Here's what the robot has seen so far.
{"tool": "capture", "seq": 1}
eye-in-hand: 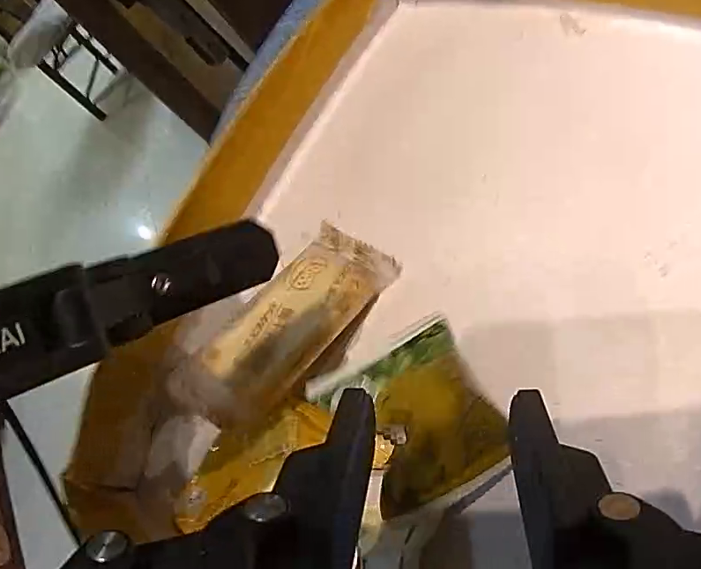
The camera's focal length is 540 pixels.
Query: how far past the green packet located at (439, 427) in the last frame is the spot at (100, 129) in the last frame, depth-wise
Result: 202.1 cm
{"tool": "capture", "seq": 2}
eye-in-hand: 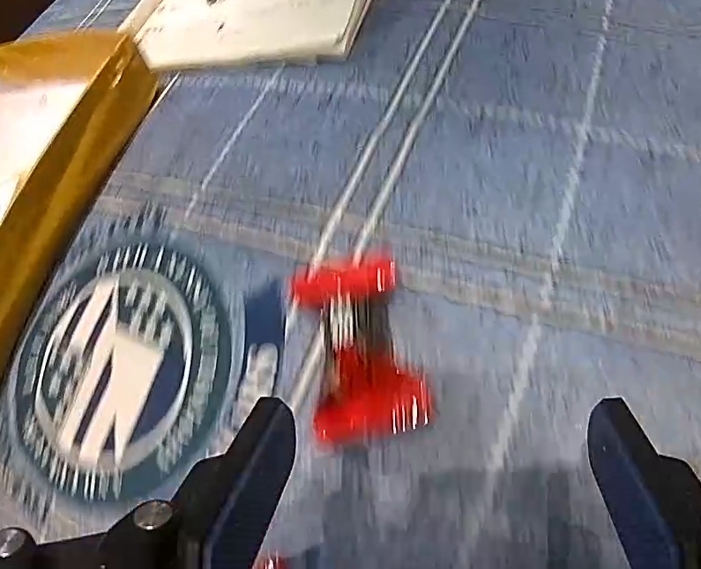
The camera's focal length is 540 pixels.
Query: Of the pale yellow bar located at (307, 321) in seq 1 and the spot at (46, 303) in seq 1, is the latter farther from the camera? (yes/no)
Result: no
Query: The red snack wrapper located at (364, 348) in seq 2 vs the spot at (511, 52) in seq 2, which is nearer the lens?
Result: the red snack wrapper located at (364, 348) in seq 2
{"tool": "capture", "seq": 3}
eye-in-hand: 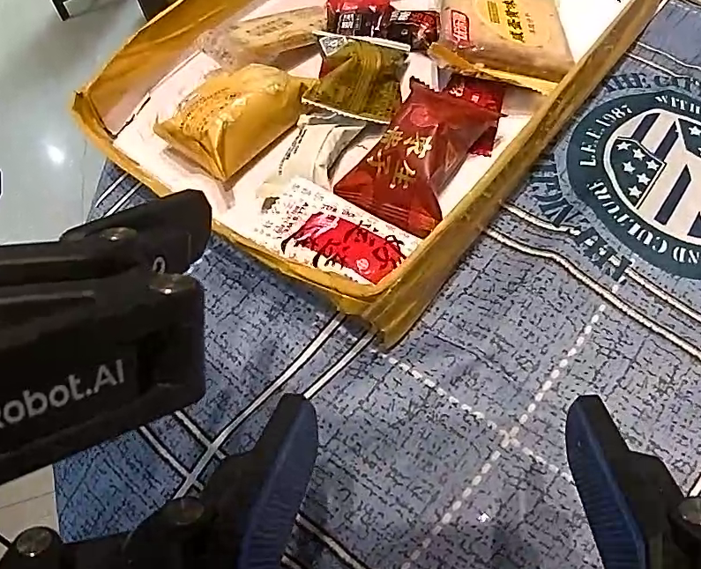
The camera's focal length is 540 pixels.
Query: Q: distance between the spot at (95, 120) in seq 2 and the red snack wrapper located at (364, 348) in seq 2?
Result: 18.6 cm
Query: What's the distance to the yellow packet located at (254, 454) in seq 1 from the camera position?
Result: 17.7 cm
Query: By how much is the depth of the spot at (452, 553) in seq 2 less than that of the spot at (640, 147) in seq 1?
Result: 3.4 cm
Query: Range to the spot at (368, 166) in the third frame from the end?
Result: 23.9 cm
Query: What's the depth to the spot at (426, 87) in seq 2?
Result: 23.1 cm
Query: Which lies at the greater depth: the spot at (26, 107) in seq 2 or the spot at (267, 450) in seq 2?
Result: the spot at (26, 107) in seq 2
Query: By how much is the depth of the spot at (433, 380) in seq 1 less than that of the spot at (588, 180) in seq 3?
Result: 6.4 cm
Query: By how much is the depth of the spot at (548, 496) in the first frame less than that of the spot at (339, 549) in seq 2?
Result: 7.5 cm
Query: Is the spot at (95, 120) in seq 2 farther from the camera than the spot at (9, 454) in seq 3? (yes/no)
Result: yes
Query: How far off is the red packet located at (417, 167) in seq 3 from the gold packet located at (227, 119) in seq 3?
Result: 9.1 cm
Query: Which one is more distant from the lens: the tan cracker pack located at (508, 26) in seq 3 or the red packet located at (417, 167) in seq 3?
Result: the tan cracker pack
